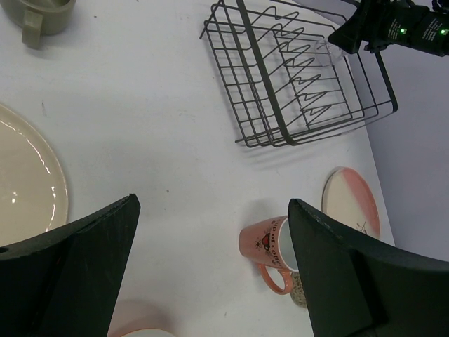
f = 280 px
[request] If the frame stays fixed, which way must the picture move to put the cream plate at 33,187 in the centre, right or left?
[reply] right
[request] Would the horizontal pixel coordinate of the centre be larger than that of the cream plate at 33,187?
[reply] yes
